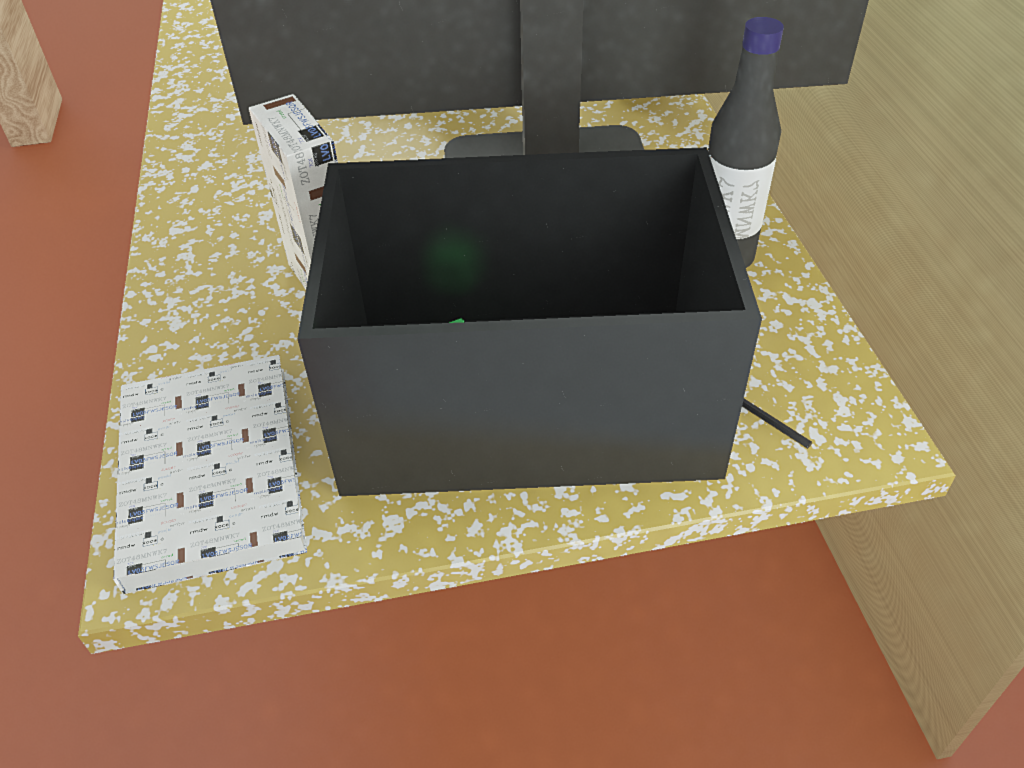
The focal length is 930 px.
Query: Report the point-to-point distance between the monitor near column 518, row 58 and the hex key near column 776, row 424.
A. 90.4 cm
B. 42.9 cm
C. 190.7 cm
Result: B.
Query: Who's farther from the camera here, the monitor near column 518, row 58 or the hex key near column 776, row 424?
A. the hex key
B. the monitor
Result: B.
Query: How far does the bottle near column 749, row 134 lie from the point of view of this shot?
A. 79.0 cm
B. 52.2 cm
Result: A.
Query: What distance separates the book near column 205, row 475 from the camera?
A. 171.9 cm
B. 71.5 cm
C. 46.1 cm
D. 110.8 cm
Result: B.
Query: Out of pixel column 637, row 16 and pixel column 155, row 461, which is closer in?
A. pixel column 637, row 16
B. pixel column 155, row 461
Result: B.
Query: Figure out whether pixel column 286, row 18 or pixel column 21, row 519 is nearer the camera.
A. pixel column 286, row 18
B. pixel column 21, row 519
Result: A.
Query: In terms of distance to the camera, which is greater: pixel column 700, row 10 or pixel column 31, row 333?
A. pixel column 700, row 10
B. pixel column 31, row 333
Result: B.
Query: How far apart are the bottle near column 749, row 134 and pixel column 31, row 333 in real space, point to point?
A. 152.0 cm
B. 614.4 cm
C. 305.6 cm
D. 75.6 cm
Result: A.
